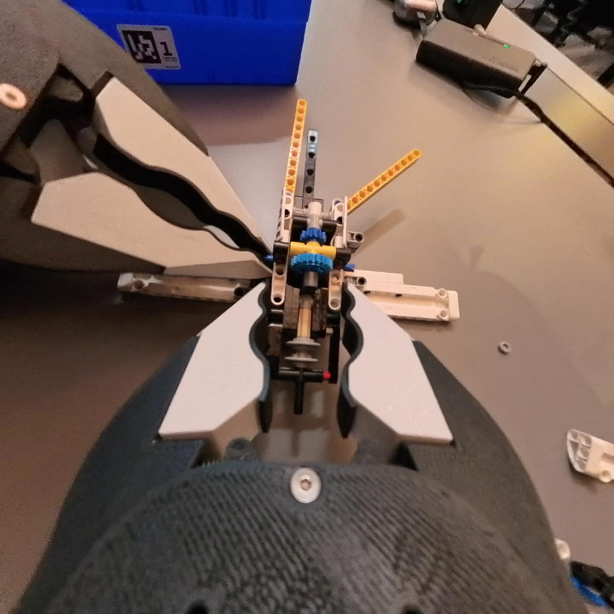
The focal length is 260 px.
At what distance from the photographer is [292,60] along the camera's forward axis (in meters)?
0.253

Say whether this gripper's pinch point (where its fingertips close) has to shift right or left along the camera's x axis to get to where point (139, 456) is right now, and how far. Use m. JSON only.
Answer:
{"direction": "left", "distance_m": 0.038}

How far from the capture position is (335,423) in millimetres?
159

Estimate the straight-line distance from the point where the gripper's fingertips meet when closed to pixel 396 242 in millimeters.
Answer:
108

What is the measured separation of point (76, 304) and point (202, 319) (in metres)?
0.077

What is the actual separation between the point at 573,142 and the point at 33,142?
19.70 inches

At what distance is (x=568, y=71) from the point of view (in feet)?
1.256

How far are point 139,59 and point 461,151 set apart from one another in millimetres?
321

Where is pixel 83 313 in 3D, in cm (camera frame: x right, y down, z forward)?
(-14.0, 0.4, 16.1)

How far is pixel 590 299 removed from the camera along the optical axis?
22.4 centimetres

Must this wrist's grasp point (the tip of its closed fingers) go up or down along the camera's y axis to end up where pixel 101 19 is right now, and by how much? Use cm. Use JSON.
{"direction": "up", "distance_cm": 20.6}

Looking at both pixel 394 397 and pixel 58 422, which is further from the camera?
pixel 58 422

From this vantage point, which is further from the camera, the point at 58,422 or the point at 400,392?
the point at 58,422

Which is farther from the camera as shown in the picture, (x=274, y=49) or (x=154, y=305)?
(x=274, y=49)

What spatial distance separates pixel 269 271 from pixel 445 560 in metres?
0.134

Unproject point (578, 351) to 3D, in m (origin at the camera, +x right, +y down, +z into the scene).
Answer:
(0.214, 0.035, 0.203)

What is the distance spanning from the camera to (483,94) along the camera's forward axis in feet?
1.071

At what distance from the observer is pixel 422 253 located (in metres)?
0.218

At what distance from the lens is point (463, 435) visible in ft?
0.205

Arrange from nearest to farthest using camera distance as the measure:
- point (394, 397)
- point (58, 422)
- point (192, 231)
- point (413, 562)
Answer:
point (413, 562) < point (394, 397) < point (192, 231) < point (58, 422)

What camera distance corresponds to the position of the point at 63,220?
8.7cm

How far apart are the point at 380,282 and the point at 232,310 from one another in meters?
0.122

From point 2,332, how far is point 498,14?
749 millimetres

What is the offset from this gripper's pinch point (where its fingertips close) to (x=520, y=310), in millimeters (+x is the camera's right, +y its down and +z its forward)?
(174, 18, 57)

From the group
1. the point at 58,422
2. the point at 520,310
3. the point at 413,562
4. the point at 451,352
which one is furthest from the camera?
the point at 520,310

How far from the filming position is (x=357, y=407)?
7.0cm

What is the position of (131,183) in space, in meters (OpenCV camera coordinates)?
(-0.077, -0.055, 0.113)
